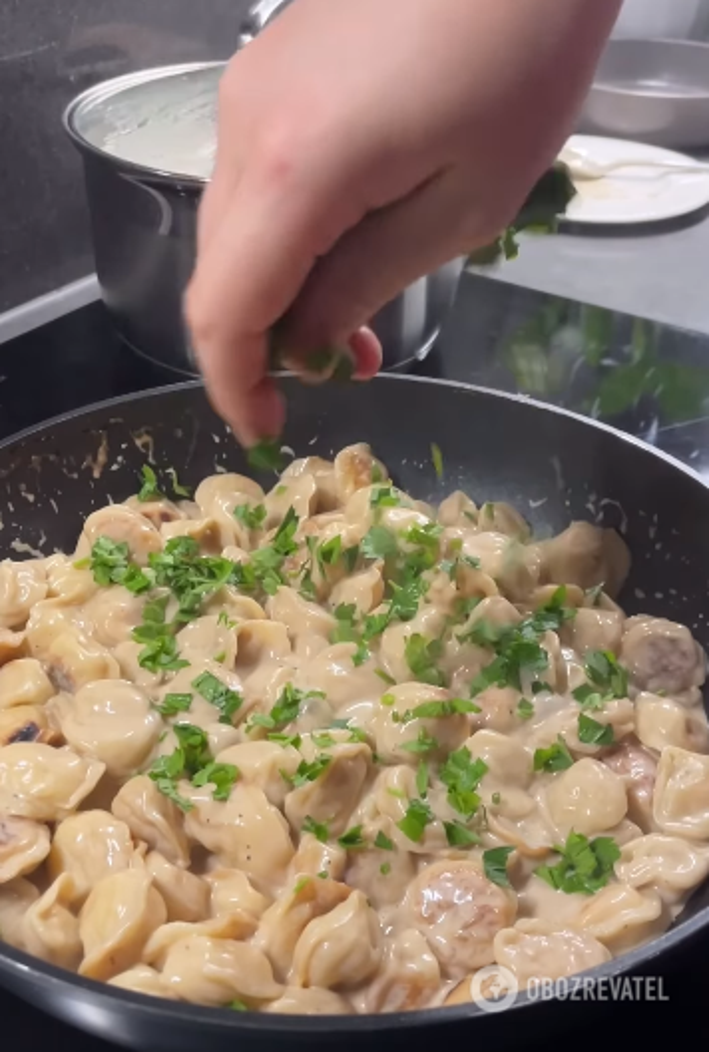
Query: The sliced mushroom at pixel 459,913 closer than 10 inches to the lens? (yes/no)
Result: no
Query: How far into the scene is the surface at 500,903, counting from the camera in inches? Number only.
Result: 17.7
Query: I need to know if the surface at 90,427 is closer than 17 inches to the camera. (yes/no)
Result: no
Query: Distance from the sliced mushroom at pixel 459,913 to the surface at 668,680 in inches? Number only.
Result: 4.7
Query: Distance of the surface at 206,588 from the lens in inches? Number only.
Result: 21.8
